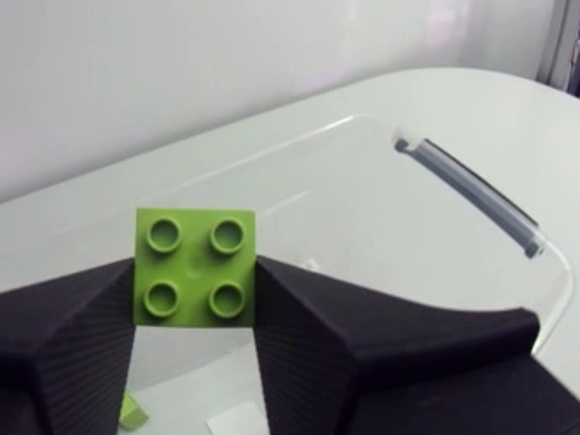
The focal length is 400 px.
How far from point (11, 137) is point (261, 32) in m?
0.37

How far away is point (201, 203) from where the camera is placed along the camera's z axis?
0.22 metres

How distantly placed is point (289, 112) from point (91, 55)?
30.5 centimetres

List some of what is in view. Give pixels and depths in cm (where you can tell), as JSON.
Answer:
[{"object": "green brick", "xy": [130, 413]}, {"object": "container", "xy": [490, 208], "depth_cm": 22.3}]

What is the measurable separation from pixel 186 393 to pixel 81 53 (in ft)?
1.25

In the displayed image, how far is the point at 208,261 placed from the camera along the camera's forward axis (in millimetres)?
102

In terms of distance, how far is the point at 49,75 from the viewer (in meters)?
0.37

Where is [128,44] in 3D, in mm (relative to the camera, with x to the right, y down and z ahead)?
(-188, -207, 412)

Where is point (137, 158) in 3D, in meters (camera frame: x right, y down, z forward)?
(-0.205, -0.079, 0.499)

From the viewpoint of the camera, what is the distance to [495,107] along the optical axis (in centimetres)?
63.8

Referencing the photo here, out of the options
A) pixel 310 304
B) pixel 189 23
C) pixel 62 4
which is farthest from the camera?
pixel 189 23

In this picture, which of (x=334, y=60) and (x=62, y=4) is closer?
(x=62, y=4)

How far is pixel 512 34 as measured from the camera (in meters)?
0.99

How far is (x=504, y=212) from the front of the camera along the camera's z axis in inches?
8.62

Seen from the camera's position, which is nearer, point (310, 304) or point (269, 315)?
point (310, 304)

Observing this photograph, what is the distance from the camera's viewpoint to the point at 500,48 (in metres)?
0.99

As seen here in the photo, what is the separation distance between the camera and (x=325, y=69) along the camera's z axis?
0.63 m
